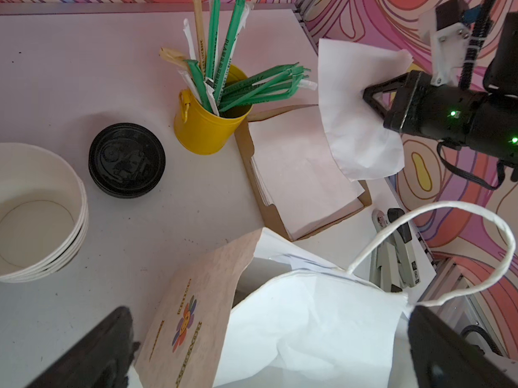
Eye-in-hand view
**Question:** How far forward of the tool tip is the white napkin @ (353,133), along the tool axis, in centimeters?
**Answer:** 28.6 cm.

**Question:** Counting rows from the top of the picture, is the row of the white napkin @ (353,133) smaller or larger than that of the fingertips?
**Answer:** Smaller.

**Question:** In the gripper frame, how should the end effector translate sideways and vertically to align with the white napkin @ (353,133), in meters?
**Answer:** 0.110 m right, then 0.047 m down.

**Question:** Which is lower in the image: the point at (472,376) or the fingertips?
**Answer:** The point at (472,376).

